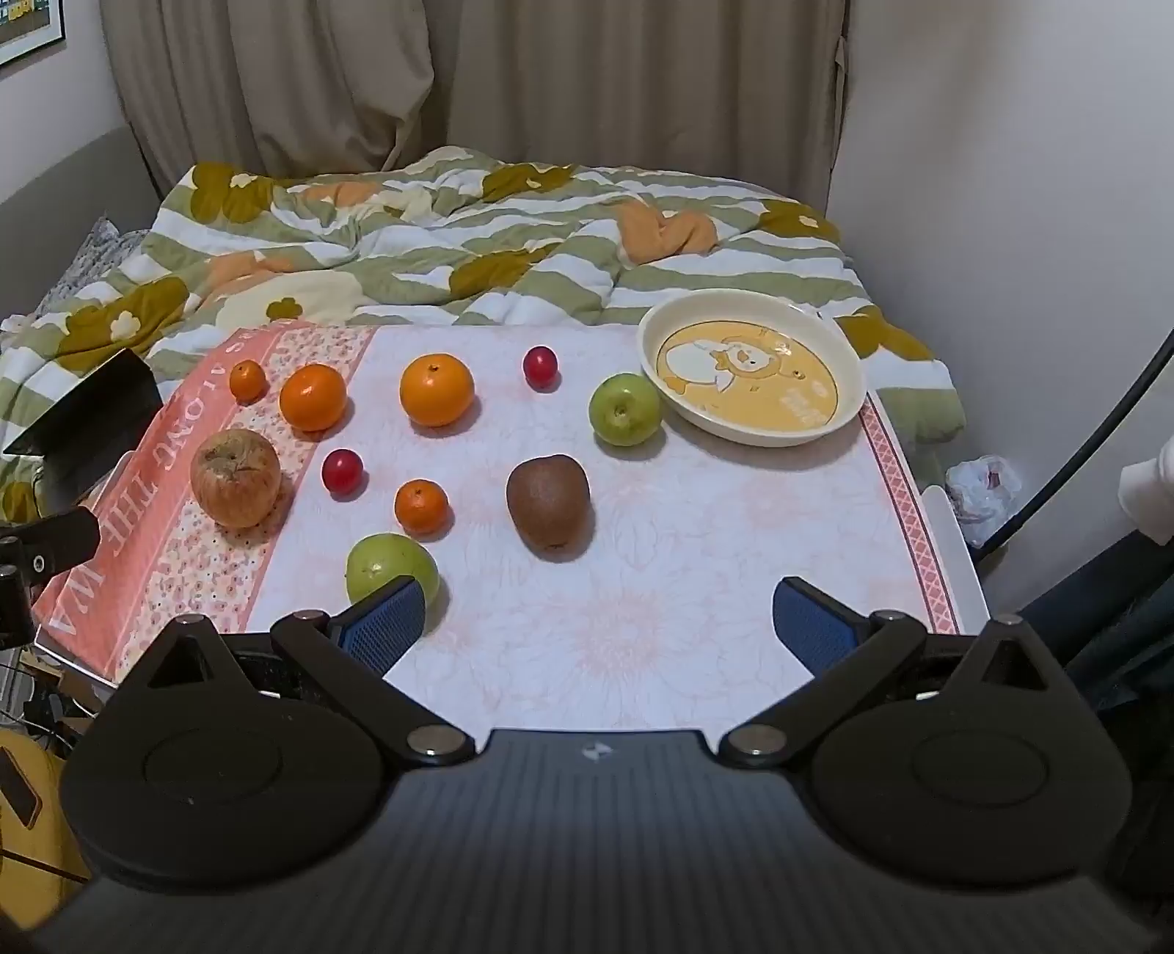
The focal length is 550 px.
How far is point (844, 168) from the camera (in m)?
1.210
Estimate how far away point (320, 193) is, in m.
1.055
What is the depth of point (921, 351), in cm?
65.1
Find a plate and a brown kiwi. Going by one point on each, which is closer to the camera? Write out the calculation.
Plate: at (748, 365), depth: about 47.4 cm
Brown kiwi: at (548, 494), depth: about 33.6 cm
Comparison: 33.6 < 47.4
Answer: brown kiwi
